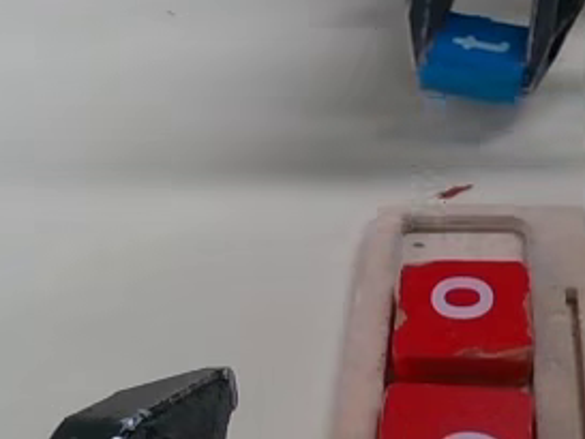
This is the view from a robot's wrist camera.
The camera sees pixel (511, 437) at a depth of 162 mm.
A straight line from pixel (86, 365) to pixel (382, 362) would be 70 mm long.
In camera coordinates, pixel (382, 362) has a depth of 190 mm.
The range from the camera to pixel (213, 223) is 243 mm.
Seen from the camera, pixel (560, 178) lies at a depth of 240 mm.
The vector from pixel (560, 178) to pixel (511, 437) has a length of 102 mm.
